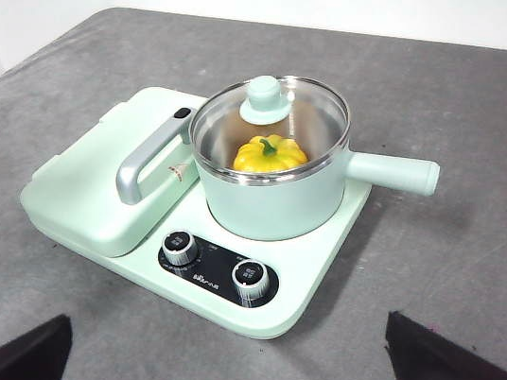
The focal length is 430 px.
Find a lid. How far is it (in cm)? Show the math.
Location: (270, 117)
Endpoints: (190, 130), (347, 130)
Size in the image = 347 - 190 = 157 px
True size ~ 15.3 cm
Depth = focal length * true size / size in the image = 430 * 15.3 / 157 = 41.9 cm
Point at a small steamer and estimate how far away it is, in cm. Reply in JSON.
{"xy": [272, 202], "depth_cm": 39.5}
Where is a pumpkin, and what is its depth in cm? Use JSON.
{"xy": [270, 154], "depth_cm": 44.3}
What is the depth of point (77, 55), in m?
0.922
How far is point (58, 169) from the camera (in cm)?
51.8
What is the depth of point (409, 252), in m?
0.470
